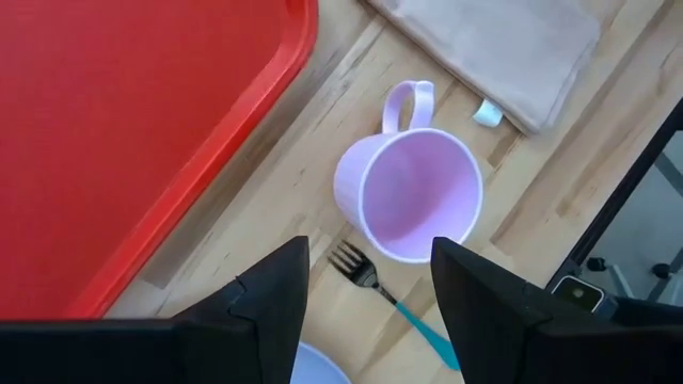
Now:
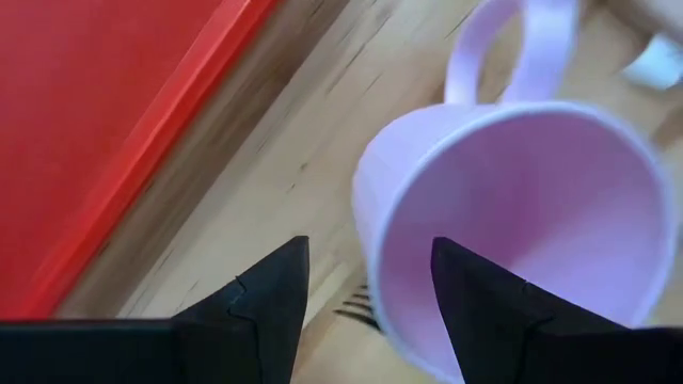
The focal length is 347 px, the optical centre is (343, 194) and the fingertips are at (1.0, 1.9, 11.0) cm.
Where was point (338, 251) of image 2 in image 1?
[323, 226]
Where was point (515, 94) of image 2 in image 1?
[414, 127]
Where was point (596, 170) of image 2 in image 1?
[451, 162]
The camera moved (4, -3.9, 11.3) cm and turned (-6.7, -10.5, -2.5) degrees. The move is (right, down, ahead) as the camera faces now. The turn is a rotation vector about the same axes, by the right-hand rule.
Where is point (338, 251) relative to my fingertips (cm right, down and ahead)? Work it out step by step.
Same point in image 1: (323, 226)
Lens distortion: small
With the camera's turn undone = (323, 226) rotated by (6.7, 10.5, 2.5) degrees = (386, 186)
Shift in y = 186 − 251 = -65 px
Pixels from centre = 186 − 194 = -8 px
Depth = (focal length × move down − pixels from centre × move ahead) ÷ shift = (347 × (-3.9) − (-8) × 11.3) ÷ (-65) = (-1353.3 − (-90.4)) ÷ (-65) = -1262.9 ÷ (-65) = 19.4 cm
Right of the camera = (x − centre x) × depth ÷ focal length = (338 − 343) × 19.4 ÷ 347 = -0.3 cm
Down from the camera = (y − centre y) × depth ÷ focal length = (251 − 194) × 19.4 ÷ 347 = 3.2 cm
From the fingertips = (right, down, depth) − fingertips = (-0.3, 3.2, 19.4) − (1.0, 1.9, 11.0) = (-1.3, 1.3, 8.4) cm
Is that point where the fingertips would close? no
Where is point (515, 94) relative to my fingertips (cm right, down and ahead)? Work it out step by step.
Same point in image 1: (414, 127)
Lens distortion: small, but the parallax is too slight for a reliable depth
Estimated depth ≈ 9.7 cm
Right of the camera = (x − centre x) × depth ÷ focal length = (515 − 343) × 9.7 ÷ 347 = 4.8 cm
Down from the camera = (y − centre y) × depth ÷ focal length = (94 − 194) × 9.7 ÷ 347 = -2.8 cm
From the fingertips = (right, down, depth) − fingertips = (4.8, -2.8, 9.7) − (1.0, 1.9, 11.0) = (3.8, -4.7, -1.3) cm
Is that point where the fingertips would close? no
